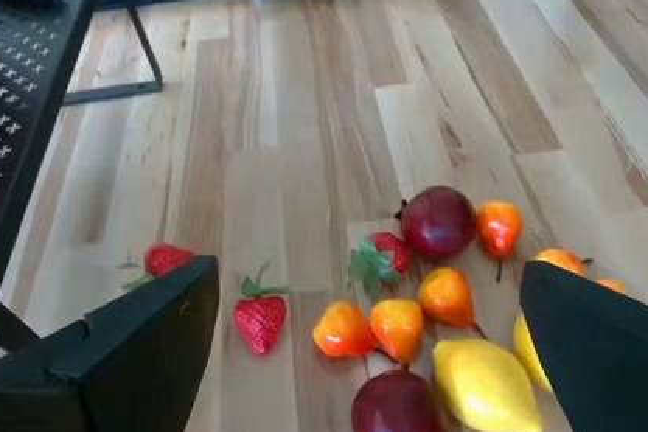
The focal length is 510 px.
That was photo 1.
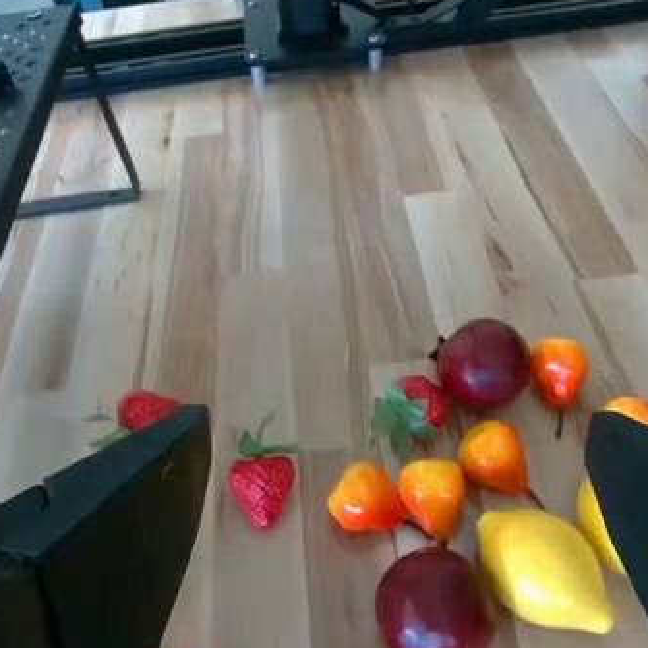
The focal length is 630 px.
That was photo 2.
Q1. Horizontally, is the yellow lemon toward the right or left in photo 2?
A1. right

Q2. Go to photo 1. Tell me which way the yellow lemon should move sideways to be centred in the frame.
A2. left

